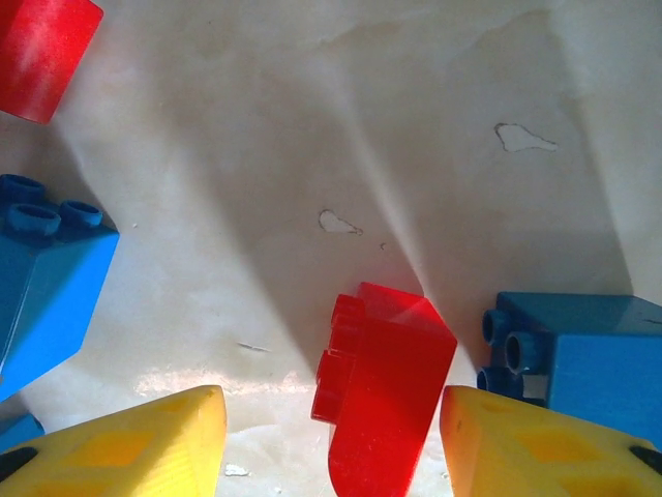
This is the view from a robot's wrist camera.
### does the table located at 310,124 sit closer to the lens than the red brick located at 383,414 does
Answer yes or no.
No.

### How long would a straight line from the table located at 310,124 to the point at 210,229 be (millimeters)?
39 millimeters.

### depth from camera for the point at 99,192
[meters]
0.11 meters.

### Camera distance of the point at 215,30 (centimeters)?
10 centimeters.

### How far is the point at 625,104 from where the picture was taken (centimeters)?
10 centimeters.

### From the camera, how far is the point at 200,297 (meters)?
0.11 meters.

